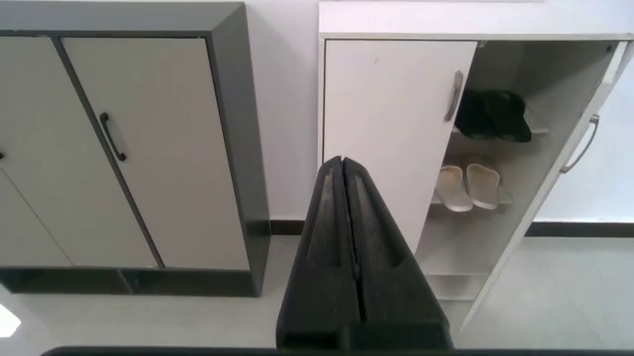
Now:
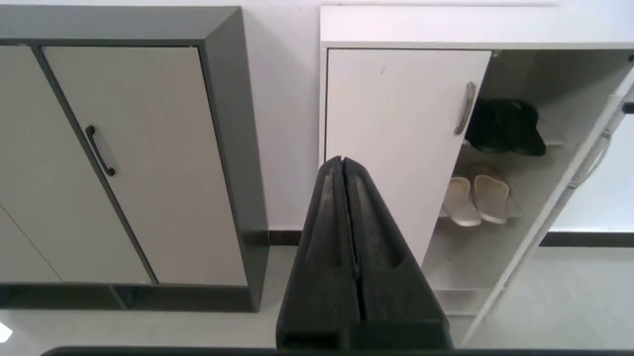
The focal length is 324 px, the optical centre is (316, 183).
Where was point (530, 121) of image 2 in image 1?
[517, 109]
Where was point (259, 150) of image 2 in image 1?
[260, 141]
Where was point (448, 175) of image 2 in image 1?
[439, 162]
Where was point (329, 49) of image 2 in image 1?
[327, 40]
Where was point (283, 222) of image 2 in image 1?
[284, 211]
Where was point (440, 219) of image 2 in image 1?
[433, 205]
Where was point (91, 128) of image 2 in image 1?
[105, 115]
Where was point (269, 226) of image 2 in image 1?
[271, 216]
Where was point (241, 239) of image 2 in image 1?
[244, 227]
